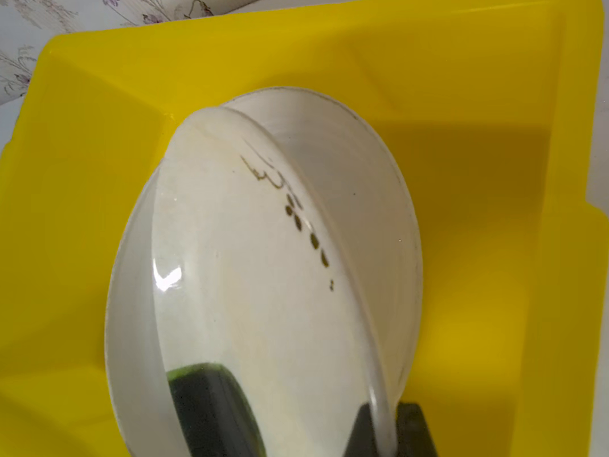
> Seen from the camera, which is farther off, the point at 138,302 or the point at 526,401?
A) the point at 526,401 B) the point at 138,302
B
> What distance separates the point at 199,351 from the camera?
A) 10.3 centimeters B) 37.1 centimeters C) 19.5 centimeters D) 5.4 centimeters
C
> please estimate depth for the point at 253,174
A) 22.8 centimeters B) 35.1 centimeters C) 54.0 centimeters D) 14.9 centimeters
D
